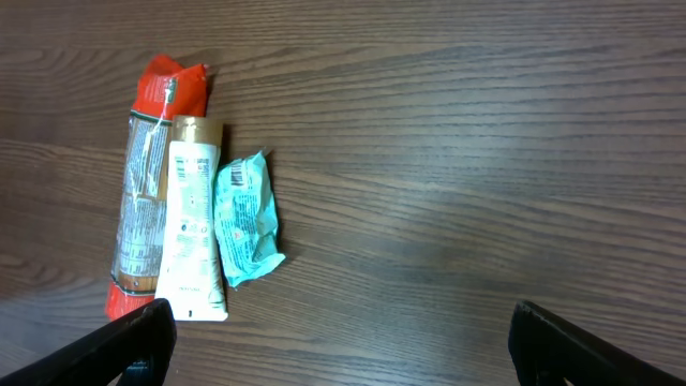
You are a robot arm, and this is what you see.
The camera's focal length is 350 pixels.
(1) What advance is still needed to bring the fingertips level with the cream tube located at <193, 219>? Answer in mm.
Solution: 225 mm.
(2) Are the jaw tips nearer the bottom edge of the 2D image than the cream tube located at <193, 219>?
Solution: Yes.
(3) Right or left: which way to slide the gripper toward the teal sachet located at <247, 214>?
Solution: Left.
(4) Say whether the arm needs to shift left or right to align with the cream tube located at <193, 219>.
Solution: Left.
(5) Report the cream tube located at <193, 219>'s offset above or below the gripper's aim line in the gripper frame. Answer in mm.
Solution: Down: 95 mm.
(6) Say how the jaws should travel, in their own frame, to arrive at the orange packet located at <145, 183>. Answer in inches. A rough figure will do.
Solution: Left: 8 in / down: 3 in / forward: 10 in.
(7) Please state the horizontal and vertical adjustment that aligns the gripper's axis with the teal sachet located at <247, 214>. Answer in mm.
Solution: Left: 91 mm / down: 88 mm.
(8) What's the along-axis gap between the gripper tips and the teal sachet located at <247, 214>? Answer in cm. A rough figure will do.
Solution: 22 cm.
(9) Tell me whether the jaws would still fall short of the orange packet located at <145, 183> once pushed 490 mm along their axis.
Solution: No.
